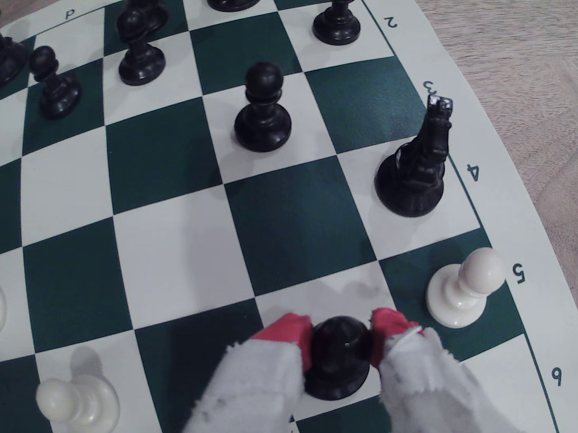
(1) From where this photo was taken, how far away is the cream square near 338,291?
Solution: About 14.1 centimeters from the camera.
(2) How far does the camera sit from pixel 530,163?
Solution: 16.1 centimeters or so.
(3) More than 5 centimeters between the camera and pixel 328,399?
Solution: Yes
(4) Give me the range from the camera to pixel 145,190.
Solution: Approximately 15.4 centimeters.
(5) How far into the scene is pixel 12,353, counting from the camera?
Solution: 12.9 centimeters or so.
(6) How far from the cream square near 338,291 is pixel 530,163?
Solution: Best guess: 8.6 centimeters.
